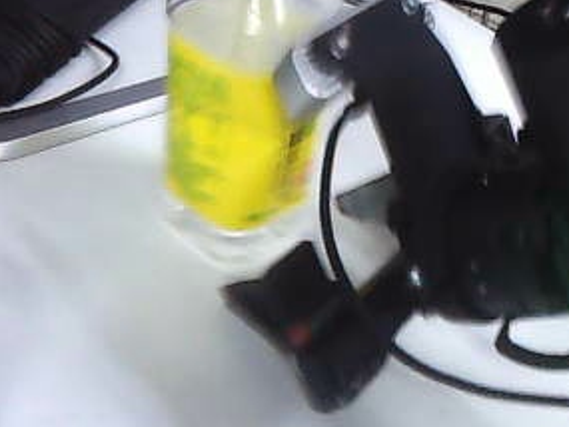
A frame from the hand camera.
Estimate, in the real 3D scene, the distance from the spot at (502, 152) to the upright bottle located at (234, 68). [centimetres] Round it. 11 cm.
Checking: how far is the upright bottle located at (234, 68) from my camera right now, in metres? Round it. 0.35 m.
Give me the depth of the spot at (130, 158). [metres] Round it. 0.46 m.
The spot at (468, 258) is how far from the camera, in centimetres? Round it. 30 cm.
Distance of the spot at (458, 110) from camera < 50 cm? Yes.
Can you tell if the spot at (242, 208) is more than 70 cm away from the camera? No.
